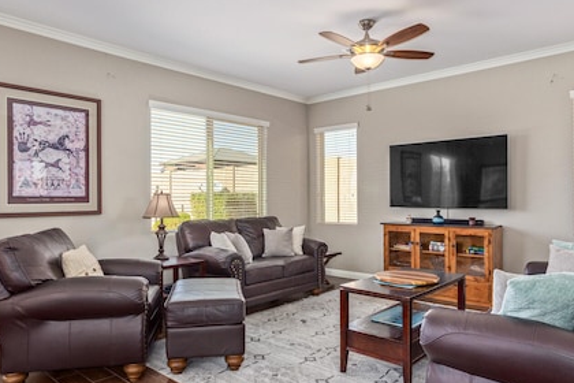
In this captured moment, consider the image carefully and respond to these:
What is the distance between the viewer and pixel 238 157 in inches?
232

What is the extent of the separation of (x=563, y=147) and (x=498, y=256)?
135 centimetres

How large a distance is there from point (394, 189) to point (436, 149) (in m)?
0.78

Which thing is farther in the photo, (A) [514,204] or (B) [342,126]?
(B) [342,126]

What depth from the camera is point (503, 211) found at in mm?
4920

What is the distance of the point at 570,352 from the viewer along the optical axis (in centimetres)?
158

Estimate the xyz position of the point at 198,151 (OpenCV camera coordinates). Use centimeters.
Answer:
(-111, -50, 541)

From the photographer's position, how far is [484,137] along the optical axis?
4.93 m

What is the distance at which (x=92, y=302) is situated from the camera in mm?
2680

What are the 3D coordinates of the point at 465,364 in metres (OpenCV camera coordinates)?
(0.78, 0.75, 1.83)

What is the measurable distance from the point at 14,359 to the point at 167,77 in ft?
11.2

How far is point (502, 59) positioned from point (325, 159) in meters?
2.78

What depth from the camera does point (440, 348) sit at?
74.4 inches

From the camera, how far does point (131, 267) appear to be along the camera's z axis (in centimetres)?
365

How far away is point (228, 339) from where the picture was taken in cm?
293

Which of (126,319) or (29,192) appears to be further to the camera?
(29,192)

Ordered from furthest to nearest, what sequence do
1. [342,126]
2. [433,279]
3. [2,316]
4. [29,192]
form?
[342,126] → [29,192] → [433,279] → [2,316]

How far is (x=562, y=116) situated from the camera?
4.52 metres

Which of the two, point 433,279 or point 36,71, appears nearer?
point 433,279

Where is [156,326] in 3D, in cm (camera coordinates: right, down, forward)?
(-101, 105, 332)

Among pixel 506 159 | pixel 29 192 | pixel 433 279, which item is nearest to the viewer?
pixel 433 279

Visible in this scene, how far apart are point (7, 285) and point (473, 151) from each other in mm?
4686

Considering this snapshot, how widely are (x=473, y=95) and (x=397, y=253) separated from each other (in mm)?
2154
